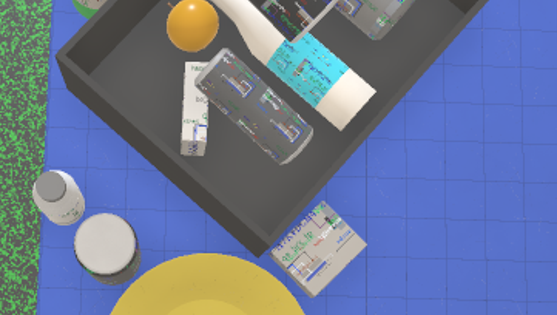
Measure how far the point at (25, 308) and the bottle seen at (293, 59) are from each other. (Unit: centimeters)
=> 82
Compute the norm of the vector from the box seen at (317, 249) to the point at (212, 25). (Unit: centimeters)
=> 28
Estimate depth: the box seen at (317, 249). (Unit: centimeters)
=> 97
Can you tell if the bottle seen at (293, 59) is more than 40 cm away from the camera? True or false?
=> True.
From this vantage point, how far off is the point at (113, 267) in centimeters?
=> 82
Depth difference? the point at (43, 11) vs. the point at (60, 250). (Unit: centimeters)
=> 69
